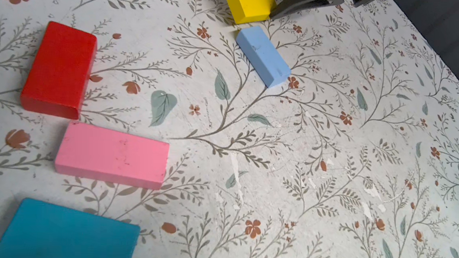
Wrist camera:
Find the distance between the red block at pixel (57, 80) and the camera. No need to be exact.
7 inches or so.
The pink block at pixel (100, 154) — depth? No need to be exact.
Its depth is about 6 inches.
